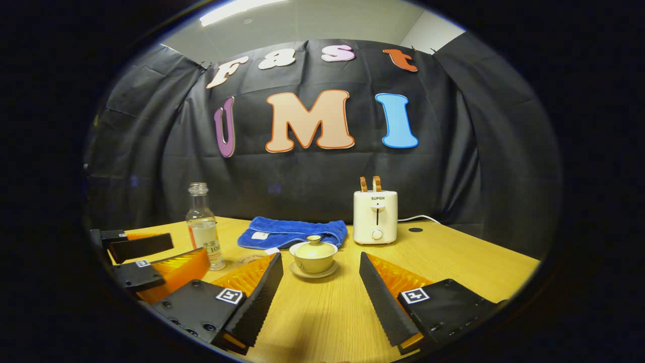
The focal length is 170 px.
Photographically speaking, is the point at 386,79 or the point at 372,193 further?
the point at 386,79

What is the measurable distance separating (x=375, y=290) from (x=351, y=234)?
477 mm

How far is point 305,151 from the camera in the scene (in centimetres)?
64.9

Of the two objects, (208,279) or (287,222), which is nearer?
(208,279)

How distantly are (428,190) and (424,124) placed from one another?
34.7 cm

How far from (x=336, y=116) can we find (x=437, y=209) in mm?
662

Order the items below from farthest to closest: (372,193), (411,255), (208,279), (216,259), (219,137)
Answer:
(219,137)
(372,193)
(411,255)
(216,259)
(208,279)

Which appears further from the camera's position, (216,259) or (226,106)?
(226,106)

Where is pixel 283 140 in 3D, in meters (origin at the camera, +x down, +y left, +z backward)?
(-0.216, 0.169, -0.643)

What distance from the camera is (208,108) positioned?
720 mm

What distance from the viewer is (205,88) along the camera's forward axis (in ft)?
2.37

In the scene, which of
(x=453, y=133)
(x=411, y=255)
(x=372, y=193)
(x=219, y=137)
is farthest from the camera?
(x=219, y=137)

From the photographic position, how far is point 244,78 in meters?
0.68

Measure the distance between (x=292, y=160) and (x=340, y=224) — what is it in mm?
353

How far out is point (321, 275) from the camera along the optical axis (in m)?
0.26

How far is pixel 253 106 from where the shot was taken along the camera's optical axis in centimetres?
66.4

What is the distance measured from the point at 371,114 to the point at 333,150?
254 millimetres

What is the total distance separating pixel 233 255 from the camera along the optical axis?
334 millimetres

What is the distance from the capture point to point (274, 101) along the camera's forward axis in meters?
0.63

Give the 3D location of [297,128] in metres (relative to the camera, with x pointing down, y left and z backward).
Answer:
(-0.275, 0.108, -0.634)

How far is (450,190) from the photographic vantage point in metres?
0.58

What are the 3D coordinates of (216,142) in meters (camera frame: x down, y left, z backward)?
(-0.266, 0.584, -0.713)

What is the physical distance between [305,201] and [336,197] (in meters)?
0.14
